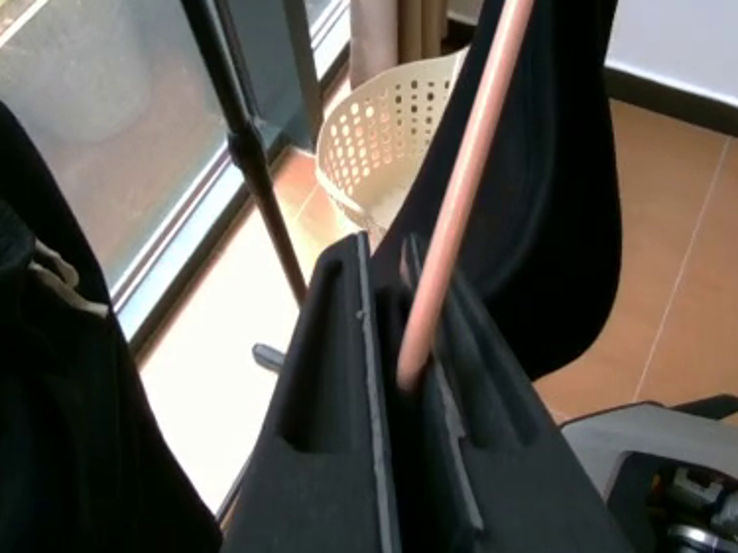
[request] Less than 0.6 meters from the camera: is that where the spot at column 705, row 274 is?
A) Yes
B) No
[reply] B)
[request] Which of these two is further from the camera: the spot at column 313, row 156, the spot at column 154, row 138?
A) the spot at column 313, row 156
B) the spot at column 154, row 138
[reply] A)
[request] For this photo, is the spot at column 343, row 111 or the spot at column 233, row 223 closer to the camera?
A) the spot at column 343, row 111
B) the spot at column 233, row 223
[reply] A)
